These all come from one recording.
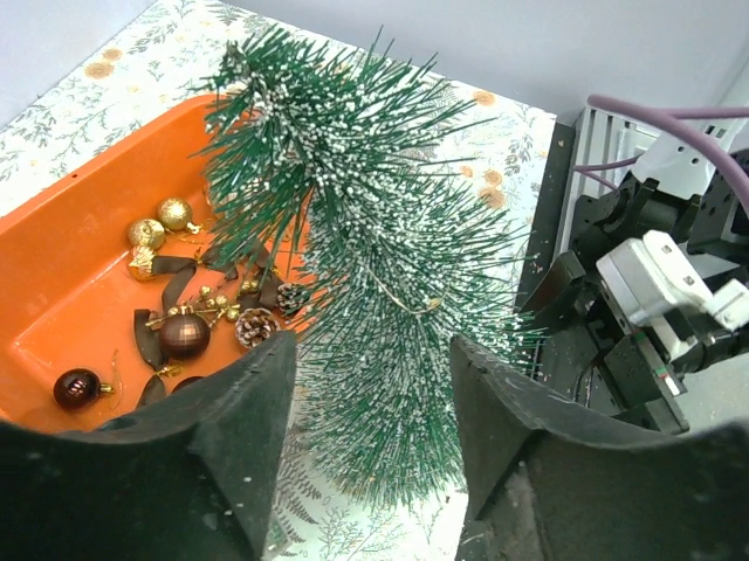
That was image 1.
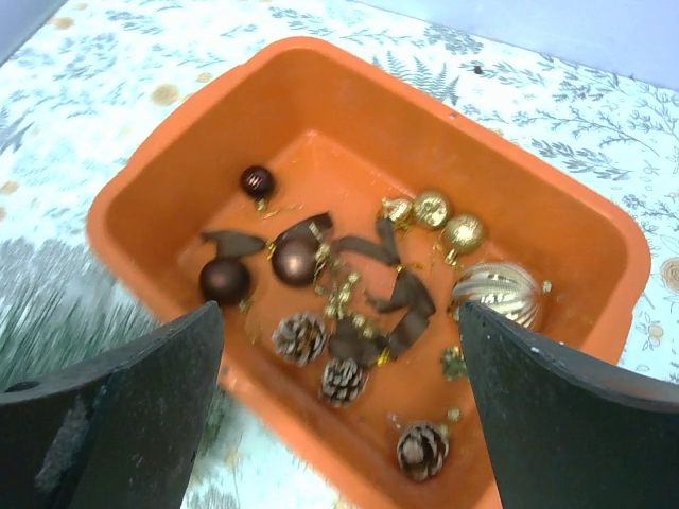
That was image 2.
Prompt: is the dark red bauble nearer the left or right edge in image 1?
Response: left

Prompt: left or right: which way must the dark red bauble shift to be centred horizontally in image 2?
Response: right

